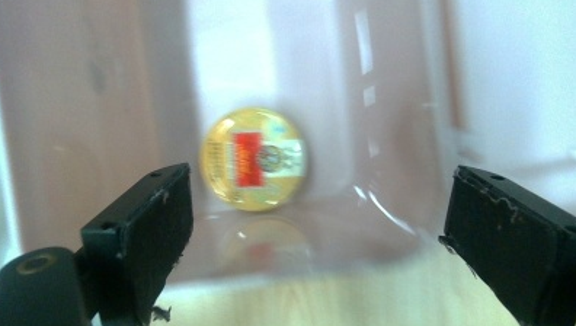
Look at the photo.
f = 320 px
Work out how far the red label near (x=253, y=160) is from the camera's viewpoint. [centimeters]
~22.1 cm.
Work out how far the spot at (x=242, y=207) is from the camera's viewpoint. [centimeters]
~22.4 cm.
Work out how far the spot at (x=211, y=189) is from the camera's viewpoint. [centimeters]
~23.7 cm.
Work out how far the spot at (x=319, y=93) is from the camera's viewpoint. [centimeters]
~23.6 cm.
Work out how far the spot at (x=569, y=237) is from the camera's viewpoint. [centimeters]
~6.1 cm.
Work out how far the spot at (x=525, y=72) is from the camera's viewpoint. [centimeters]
~24.0 cm.
